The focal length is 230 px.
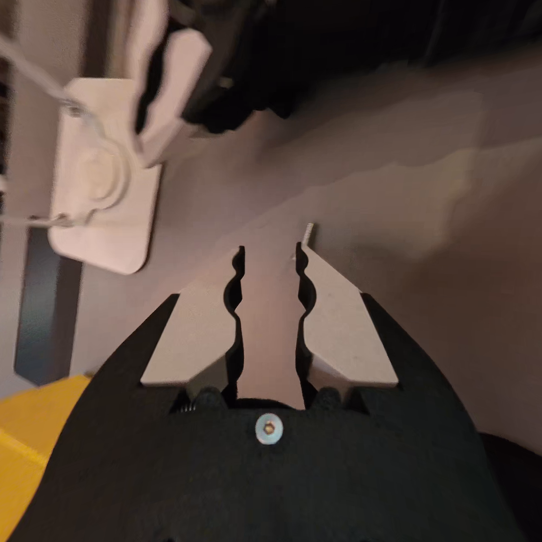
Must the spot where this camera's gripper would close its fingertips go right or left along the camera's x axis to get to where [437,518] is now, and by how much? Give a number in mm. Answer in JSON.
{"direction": "right", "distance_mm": 28}

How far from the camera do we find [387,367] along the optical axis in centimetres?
6.6

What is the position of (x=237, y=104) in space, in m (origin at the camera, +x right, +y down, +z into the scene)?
(-0.022, -0.111, 0.151)

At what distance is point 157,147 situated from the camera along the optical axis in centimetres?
16.3

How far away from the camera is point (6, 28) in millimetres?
1359

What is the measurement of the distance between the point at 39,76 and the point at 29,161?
0.17m

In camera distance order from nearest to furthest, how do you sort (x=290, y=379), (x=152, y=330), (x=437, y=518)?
(x=437, y=518) → (x=152, y=330) → (x=290, y=379)

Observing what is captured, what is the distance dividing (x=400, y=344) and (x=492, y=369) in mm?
183

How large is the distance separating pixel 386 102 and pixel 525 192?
128mm

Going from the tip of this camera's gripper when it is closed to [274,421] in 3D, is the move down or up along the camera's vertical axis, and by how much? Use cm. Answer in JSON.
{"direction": "down", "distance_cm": 4.9}

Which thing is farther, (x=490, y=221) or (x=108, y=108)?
(x=108, y=108)

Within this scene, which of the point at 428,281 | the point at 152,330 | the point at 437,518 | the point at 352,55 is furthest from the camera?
the point at 428,281

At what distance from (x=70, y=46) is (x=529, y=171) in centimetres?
51.4

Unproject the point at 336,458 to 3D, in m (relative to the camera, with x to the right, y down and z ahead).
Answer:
(0.013, 0.037, 0.045)

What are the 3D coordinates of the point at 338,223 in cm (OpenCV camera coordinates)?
(6.3, -4.4, 21.1)

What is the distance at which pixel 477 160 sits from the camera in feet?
0.58

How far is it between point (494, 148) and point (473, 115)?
3.1cm

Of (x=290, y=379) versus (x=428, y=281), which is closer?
(x=428, y=281)

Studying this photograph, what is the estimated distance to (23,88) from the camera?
1.060 ft

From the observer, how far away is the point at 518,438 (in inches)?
7.04

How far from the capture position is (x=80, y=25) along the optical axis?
0.939 feet

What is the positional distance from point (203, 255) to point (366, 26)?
0.22 m

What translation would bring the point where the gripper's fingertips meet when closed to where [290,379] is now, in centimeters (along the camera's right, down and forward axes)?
(2.0, 12.6, 7.9)

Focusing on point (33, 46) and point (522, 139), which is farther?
point (33, 46)

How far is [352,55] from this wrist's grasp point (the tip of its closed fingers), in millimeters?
147

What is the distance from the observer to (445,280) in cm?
18.9

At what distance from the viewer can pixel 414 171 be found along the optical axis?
191mm
